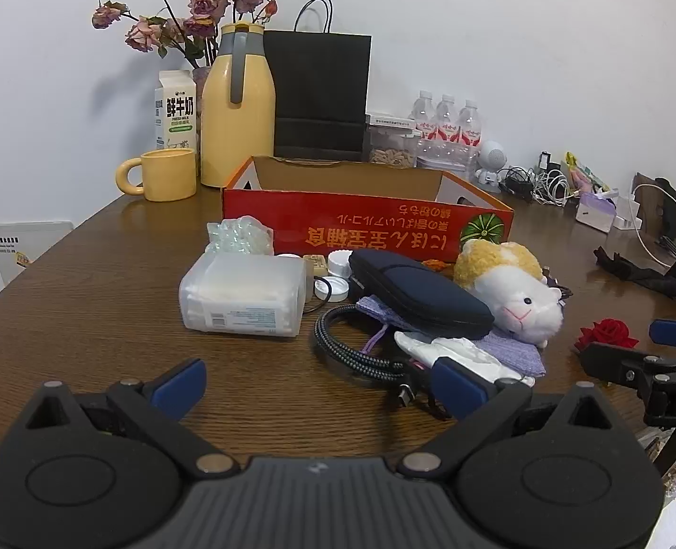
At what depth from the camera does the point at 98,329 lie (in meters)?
0.228

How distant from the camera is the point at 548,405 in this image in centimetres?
8.1

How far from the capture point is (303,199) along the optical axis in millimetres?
342

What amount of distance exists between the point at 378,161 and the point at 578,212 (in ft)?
1.664

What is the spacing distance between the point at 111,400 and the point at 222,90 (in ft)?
1.911

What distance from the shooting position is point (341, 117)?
0.700m

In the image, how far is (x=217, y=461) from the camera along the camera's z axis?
59 mm

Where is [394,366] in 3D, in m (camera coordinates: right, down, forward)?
(0.033, 0.054, 0.201)

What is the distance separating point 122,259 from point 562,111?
3.744 ft

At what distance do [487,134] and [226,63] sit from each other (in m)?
0.693

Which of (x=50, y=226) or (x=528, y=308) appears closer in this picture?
(x=528, y=308)

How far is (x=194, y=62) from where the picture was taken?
0.607 meters

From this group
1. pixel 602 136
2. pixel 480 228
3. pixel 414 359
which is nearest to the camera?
pixel 414 359

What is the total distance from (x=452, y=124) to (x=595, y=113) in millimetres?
557

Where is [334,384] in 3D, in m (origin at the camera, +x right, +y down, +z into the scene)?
(-0.002, 0.069, 0.215)

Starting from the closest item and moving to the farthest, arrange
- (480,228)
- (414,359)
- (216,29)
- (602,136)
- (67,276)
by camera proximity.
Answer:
(414,359), (67,276), (480,228), (216,29), (602,136)

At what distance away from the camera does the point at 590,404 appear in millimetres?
74

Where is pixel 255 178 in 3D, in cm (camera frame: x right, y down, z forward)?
(-12.7, -14.9, 52.5)

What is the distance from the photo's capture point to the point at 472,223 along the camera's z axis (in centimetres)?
37.4

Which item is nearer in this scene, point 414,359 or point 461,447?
point 461,447

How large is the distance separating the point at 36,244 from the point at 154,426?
1209 millimetres

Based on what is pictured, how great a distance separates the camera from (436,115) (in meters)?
0.808

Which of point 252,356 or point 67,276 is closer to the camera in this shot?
point 252,356
